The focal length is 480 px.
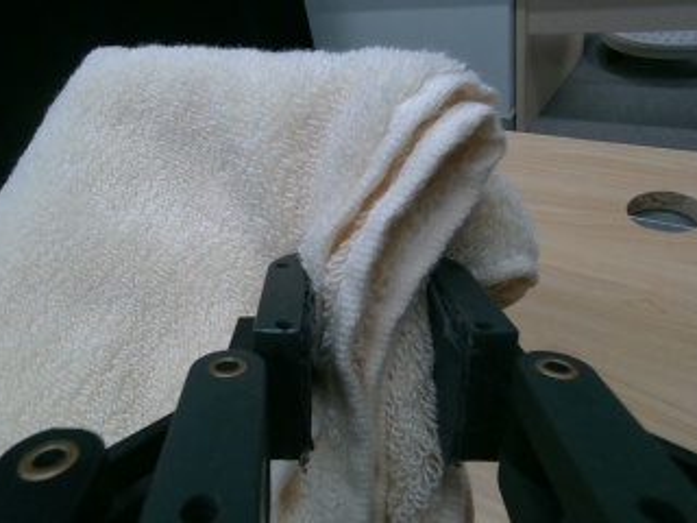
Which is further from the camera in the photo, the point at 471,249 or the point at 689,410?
the point at 689,410

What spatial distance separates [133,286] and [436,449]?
80 mm

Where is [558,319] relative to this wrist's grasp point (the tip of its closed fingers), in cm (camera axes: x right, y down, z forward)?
(13.4, 3.1, 20.4)

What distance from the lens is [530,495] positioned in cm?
6.6

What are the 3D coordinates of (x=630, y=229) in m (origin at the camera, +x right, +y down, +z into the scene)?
(0.208, -0.023, 0.360)

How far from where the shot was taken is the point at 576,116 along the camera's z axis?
1543 mm

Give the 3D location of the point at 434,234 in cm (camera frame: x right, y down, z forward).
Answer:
(1.5, -0.5, 8.4)

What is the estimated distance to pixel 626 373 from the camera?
0.917 feet

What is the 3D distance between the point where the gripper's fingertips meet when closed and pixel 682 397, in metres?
0.24

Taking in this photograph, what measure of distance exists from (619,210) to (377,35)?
135.0cm

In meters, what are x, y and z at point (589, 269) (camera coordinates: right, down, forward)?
(0.168, 0.005, 0.341)

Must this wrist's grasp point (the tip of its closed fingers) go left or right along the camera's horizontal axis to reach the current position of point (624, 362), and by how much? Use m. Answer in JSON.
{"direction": "right", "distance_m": 0.158}

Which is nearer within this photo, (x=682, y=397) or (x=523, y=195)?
(x=682, y=397)

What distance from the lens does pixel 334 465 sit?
0.09m

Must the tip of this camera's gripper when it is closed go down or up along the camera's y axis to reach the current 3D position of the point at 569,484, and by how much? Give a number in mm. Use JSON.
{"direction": "down", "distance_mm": 18}

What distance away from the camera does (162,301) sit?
0.11m

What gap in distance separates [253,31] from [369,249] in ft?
4.62

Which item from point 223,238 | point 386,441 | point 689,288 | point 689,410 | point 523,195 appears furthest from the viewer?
point 523,195

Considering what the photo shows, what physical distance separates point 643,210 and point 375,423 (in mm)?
370

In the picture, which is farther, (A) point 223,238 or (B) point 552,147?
(B) point 552,147

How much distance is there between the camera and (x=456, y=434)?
78 millimetres

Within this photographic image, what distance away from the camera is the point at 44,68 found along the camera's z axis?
0.94m

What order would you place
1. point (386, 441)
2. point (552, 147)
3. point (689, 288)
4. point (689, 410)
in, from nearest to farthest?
point (386, 441) < point (689, 410) < point (689, 288) < point (552, 147)

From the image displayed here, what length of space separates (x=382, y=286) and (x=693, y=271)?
324 mm

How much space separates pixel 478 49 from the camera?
1.41m

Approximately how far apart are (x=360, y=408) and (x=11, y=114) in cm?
112.4

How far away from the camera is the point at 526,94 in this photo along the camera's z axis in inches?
57.49
